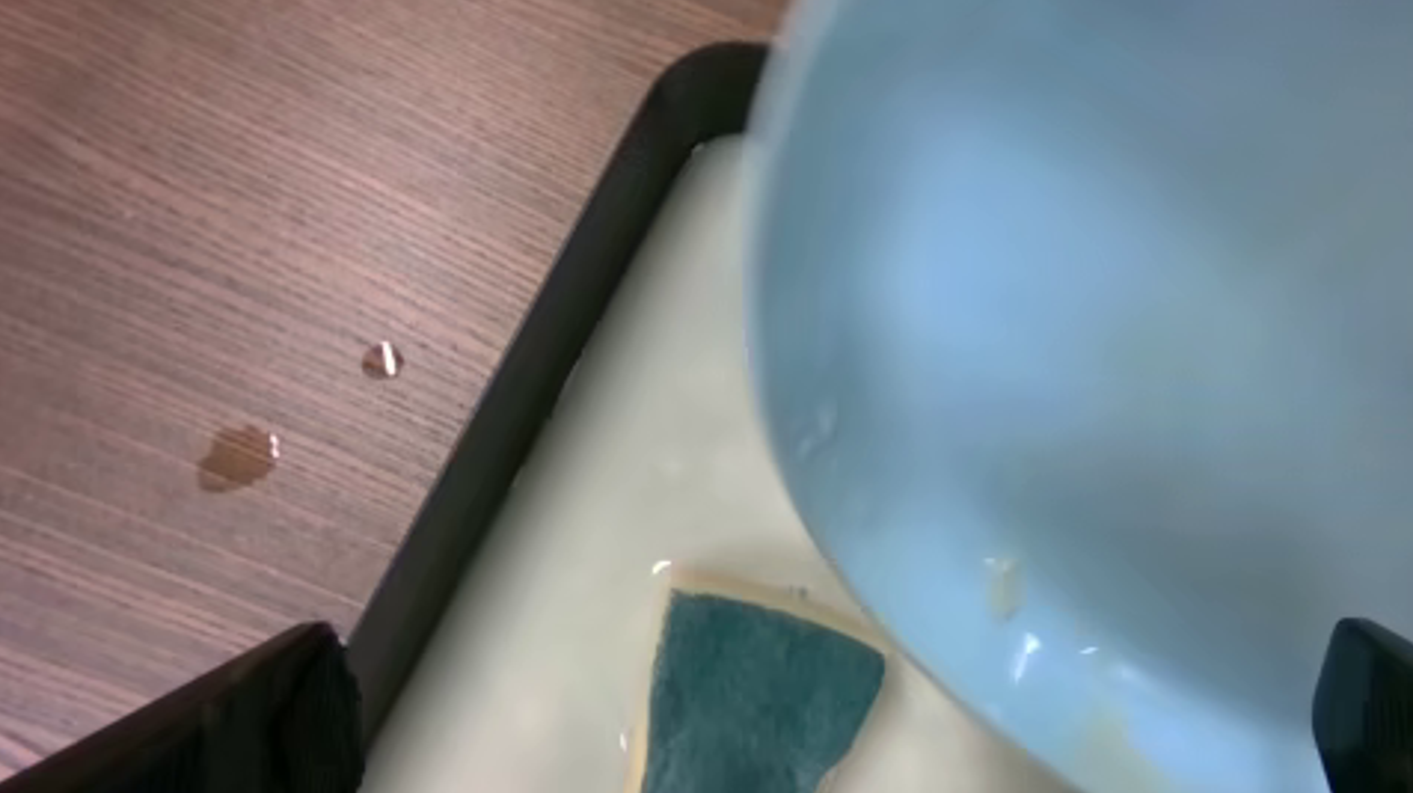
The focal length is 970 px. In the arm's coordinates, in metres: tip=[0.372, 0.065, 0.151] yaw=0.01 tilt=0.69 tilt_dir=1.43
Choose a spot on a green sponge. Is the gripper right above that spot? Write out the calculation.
Green sponge: pixel (767, 672)
Going straight down, the gripper lands at: (761, 601)
Offset right in the picture ≈ 0.002 m
Offset up in the picture ≈ -0.017 m
Picture right, in the arm's axes = (cos(yaw), sin(yaw)) = (cos(0.01), sin(0.01)) = (1.000, 0.010)
Picture up, in the arm's axes = (-sin(yaw), cos(yaw)) = (-0.010, 1.000)
Move = offset right × picture right + offset up × picture up = 0.002 × (1.000, 0.010) + (-0.017) × (-0.010, 1.000) = (0.002, -0.017) m
Target = tip + move = (0.372, 0.065) + (0.002, -0.017) = (0.374, 0.048) m
Distance to move = √(0.002² + (-0.017)²) = 0.017 m
Lined up (within 0.02 m)? 0.017 < 0.02, so yes
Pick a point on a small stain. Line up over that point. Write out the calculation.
Small stain: pixel (247, 449)
Going straight down, the gripper lands at: (761, 601)
Offset right in the picture ≈ -0.133 m
Offset up in the picture ≈ 0.037 m
Picture right, in the arm's axes = (cos(yaw), sin(yaw)) = (cos(0.01), sin(0.01)) = (1.000, 0.010)
Picture up, in the arm's axes = (-sin(yaw), cos(yaw)) = (-0.010, 1.000)
Move = offset right × picture right + offset up × picture up = -0.133 × (1.000, 0.010) + 0.037 × (-0.010, 1.000) = (-0.133, 0.036) m
Target = tip + move = (0.372, 0.065) + (-0.133, 0.036) = (0.239, 0.101) m
Distance to move = √((-0.133)² + 0.036²) = 0.138 m
Lined up to begin with (within 0.02 m)? 0.138 ≥ 0.02, so no
